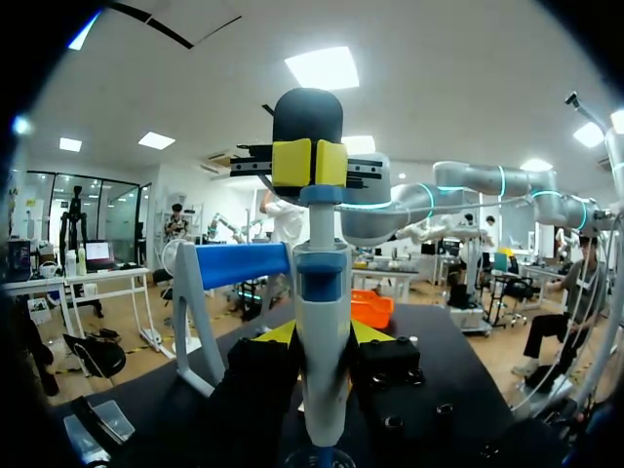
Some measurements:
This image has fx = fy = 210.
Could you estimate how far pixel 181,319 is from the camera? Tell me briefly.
Pixel 181,319 lies at roughly 26.8 cm from the camera.

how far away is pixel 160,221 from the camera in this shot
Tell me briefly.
In this image, the depth of pixel 160,221 is roughly 353.8 cm.

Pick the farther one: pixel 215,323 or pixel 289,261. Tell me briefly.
Between pixel 289,261 and pixel 215,323, the one that lies farther from the camera is pixel 215,323.

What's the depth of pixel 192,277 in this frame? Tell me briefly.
Along the camera's viewing axis, pixel 192,277 is 24.0 cm out.

